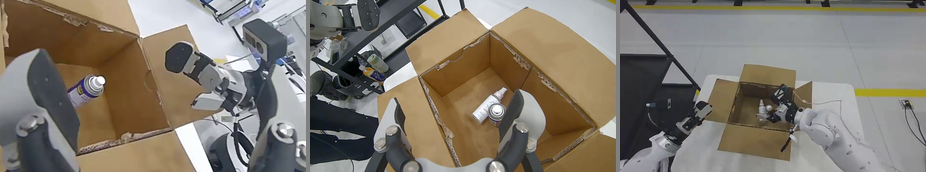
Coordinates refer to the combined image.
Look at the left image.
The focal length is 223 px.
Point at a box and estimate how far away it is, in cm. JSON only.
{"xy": [67, 29], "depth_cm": 41.2}
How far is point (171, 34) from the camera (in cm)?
51.9
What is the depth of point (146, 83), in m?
0.500
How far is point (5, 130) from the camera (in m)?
0.079
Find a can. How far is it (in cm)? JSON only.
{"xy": [86, 90], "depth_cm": 41.8}
